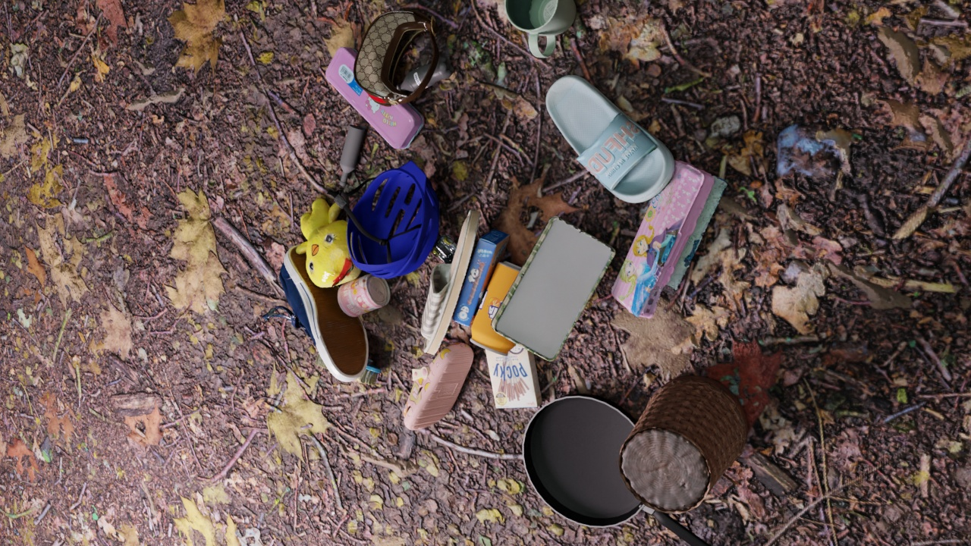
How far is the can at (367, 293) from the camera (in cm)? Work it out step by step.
Opposite edges: (338, 304), (388, 285)
Physical span parallel to the image plane ~ 9.9 cm
Apparent span = sqrt((388 - 338)**2 + (304 - 285)**2) = 53 px
Focal length ~ 700 px
Distance = focal length * physical span / apparent span = 700 * 9.9 / 53 = 130.8 cm
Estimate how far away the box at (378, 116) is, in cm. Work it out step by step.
Opposite edges: (332, 57), (414, 138)
Physical span parallel to the image plane ~ 20.6 cm
Apparent span = sqrt((414 - 332)**2 + (138 - 57)**2) = 115 px
Distance = focal length * physical span / apparent span = 700 * 20.6 / 115 = 125.4 cm
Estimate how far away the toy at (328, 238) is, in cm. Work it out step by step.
Opposite edges: (316, 198), (340, 284)
Physical span parallel to the image plane ~ 16.7 cm
Apparent span = sqrt((340 - 316)**2 + (284 - 198)**2) = 89 px
Distance = focal length * physical span / apparent span = 700 * 16.7 / 89 = 131.3 cm
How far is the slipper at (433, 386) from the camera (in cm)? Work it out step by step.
Opposite edges: (455, 342), (416, 430)
Physical span parallel to the image plane ~ 17.2 cm
Apparent span = sqrt((455 - 416)**2 + (430 - 342)**2) = 96 px
Distance = focal length * physical span / apparent span = 700 * 17.2 / 96 = 125.4 cm
